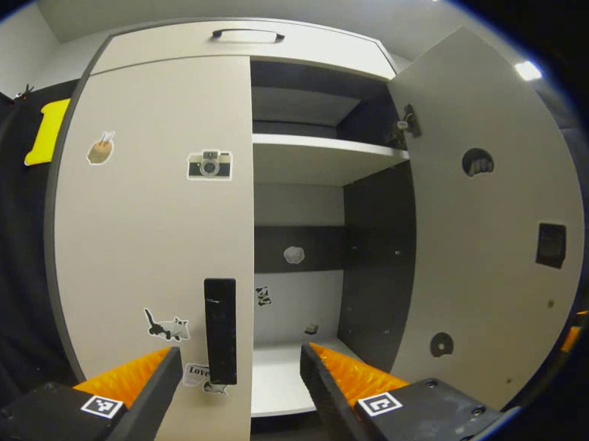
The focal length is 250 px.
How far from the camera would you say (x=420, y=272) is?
307mm

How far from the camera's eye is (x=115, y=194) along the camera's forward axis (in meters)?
0.218

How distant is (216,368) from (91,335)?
0.577 ft

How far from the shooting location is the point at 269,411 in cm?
26.7

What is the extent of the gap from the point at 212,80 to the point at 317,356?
0.358 m

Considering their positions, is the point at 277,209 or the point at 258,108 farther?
the point at 277,209

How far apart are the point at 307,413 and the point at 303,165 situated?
0.485 metres

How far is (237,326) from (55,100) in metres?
1.093

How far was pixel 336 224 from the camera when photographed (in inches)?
24.38

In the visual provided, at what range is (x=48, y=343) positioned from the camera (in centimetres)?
39.2

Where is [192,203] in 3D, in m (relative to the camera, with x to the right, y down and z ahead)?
(-0.108, -0.022, 0.242)

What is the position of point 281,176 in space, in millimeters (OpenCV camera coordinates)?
(-24, -105, 498)

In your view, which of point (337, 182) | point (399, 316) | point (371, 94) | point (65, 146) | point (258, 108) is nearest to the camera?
point (65, 146)

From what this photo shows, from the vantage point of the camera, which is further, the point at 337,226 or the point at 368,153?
the point at 337,226

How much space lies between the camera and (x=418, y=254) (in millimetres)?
315

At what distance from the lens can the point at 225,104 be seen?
0.863 ft

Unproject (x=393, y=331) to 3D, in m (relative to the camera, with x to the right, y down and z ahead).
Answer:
(0.186, 0.210, 0.358)

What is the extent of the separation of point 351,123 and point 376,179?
17.5 centimetres

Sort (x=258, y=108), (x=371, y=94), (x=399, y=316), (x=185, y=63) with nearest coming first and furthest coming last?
(x=185, y=63), (x=399, y=316), (x=371, y=94), (x=258, y=108)

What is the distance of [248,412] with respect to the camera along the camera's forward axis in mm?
242

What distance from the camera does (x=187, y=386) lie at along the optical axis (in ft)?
0.730

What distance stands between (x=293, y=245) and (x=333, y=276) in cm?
14.7

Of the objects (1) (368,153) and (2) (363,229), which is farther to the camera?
(2) (363,229)
